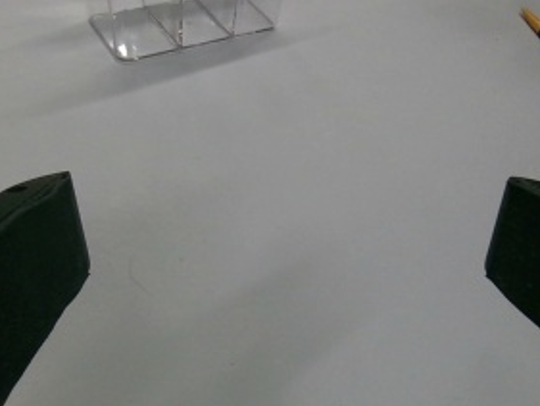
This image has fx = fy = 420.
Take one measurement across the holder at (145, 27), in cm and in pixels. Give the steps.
Real size ~ 12.4 cm
Opposite edges: (95, 29), (270, 29)
Size in pixels = 270 - 95 = 175 px
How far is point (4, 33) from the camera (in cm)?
26.5
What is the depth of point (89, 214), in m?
0.20
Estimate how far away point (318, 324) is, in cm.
18.6
